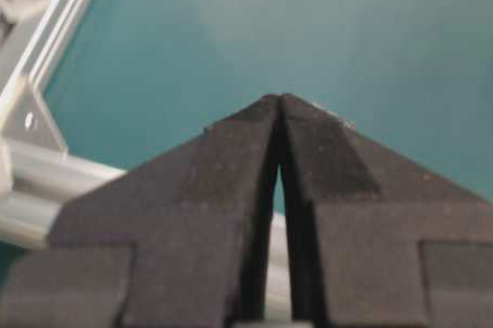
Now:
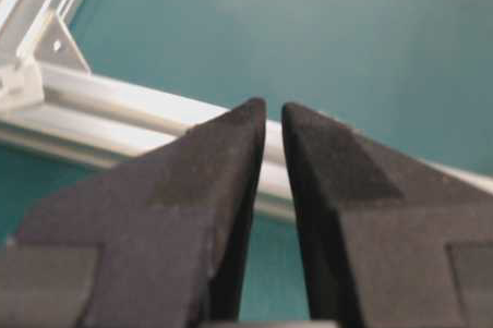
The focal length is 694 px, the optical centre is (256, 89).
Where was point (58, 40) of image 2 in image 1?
[30, 114]
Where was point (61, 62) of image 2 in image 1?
[34, 141]
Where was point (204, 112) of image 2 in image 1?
hidden
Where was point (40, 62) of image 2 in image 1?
[9, 142]
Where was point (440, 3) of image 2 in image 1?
[465, 57]
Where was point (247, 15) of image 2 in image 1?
[246, 73]
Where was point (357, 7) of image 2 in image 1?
[371, 62]
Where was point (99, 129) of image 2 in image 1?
hidden
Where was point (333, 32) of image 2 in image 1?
[344, 92]
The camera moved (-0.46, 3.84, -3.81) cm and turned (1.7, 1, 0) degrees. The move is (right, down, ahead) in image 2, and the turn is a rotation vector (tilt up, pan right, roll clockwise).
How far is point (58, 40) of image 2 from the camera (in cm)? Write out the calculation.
In image 1: (30, 114)
Lens distortion: small
Without the rotation = (30, 114) rotated by (-1.7, -1, 0) degrees = (16, 135)
Parallax in y = 135 - 40 = 95 px
Pixels from centre = 135 - 89 = 46 px
Depth = (focal length * move down - pixels from centre * move ahead) / parallax = (694 * 3.84 - 46 * (-3.81)) / 95 = (2664.96 - (-175.26)) / 95 = 2840.22 / 95 = 29.9 cm
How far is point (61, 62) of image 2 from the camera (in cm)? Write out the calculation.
In image 1: (34, 141)
Lens distortion: small
Without the rotation = (34, 141) rotated by (-1.7, -1, 0) degrees = (20, 162)
Parallax in y = 162 - 62 = 100 px
Pixels from centre = 162 - 89 = 73 px
Depth = (focal length * move down - pixels from centre * move ahead) / parallax = (694 * 3.84 - 73 * (-3.81)) / 100 = (2664.96 - (-278.13)) / 100 = 2943.09 / 100 = 29.4 cm
